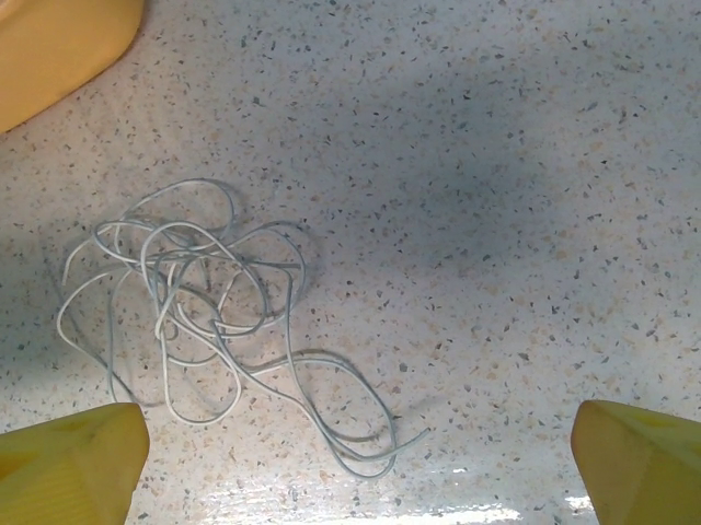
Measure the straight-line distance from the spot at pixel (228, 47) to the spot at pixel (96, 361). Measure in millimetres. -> 172 millimeters or so.
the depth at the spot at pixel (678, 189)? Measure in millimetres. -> That's 169 millimeters.
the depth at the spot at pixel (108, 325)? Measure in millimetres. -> 217 millimeters.
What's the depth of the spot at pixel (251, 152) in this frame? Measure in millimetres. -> 207 millimeters.
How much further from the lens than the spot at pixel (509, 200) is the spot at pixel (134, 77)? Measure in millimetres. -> The spot at pixel (134, 77) is 41 millimeters farther back.
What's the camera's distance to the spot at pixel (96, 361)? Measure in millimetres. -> Estimated at 217 millimeters.
